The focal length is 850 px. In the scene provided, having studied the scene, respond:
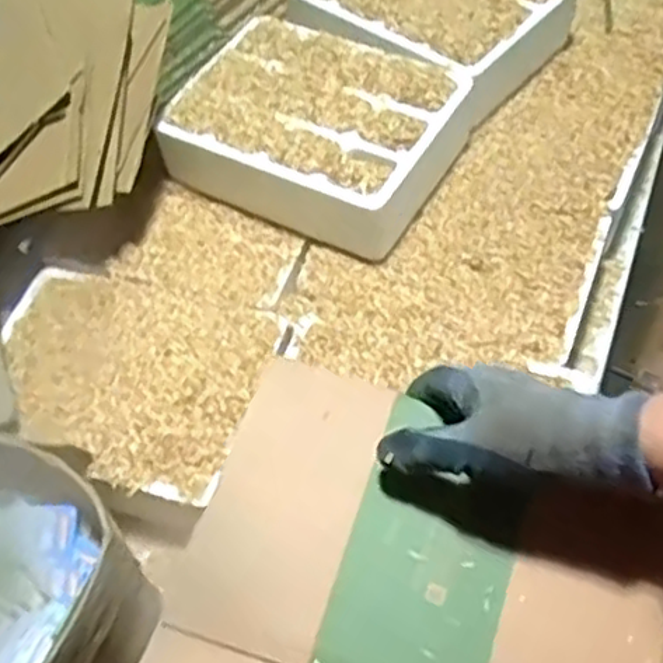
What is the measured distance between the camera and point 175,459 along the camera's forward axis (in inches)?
25.92

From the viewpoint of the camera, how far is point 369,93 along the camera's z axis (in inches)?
31.26

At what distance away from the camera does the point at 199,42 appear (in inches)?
36.08

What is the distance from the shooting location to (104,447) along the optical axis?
664 millimetres

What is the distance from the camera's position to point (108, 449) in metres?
0.663

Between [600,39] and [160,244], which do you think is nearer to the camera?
[160,244]

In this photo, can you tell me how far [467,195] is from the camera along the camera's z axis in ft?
2.646

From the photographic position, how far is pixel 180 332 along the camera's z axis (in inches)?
28.69

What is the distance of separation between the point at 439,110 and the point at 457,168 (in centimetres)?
7.4

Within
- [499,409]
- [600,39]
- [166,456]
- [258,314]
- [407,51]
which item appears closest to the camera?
[499,409]

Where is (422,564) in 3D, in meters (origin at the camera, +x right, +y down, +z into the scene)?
(0.054, 0.139, 0.507)

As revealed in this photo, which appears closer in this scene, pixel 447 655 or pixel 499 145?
pixel 447 655

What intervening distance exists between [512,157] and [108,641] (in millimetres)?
558

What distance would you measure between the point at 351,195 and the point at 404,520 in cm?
30.5

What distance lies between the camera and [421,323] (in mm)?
708

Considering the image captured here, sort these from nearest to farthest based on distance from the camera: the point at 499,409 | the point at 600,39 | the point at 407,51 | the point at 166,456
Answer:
1. the point at 499,409
2. the point at 166,456
3. the point at 407,51
4. the point at 600,39

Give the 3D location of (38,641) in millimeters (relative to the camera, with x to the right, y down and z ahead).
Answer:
(-200, 212, 579)

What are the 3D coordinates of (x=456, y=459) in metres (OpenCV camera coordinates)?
(0.070, 0.071, 0.475)

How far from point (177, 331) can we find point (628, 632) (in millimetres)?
425

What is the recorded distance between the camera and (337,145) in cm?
75.6

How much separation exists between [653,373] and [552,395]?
1.381 meters

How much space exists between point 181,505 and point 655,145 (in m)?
0.654
